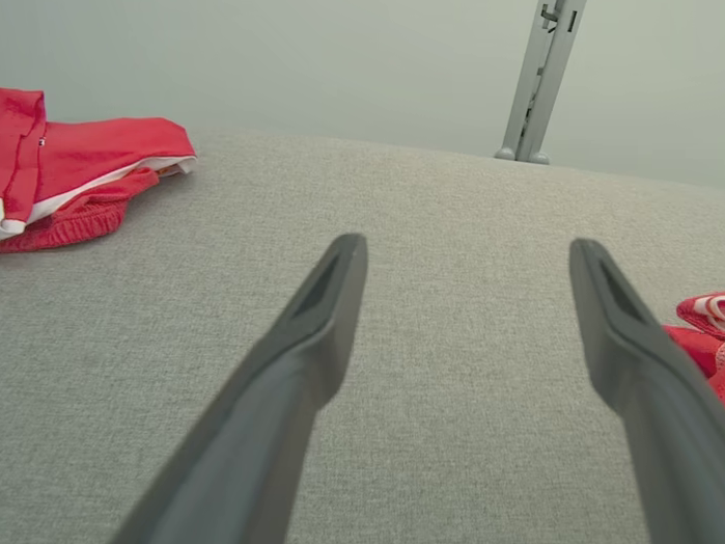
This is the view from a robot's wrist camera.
- Where along the depth axis is pixel [95, 433], counting from the camera? No need to be exact.
- 255mm or so.
- Please tell me whether pixel [448, 418] or pixel [409, 321] is farther from the camera.
- pixel [409, 321]
- Need the closer of pixel [202, 241] and pixel [544, 450] to the camera.
- The closer one is pixel [544, 450].
- Answer this for the image: pixel [197, 359] closer to the camera than pixel [152, 30]?
- yes
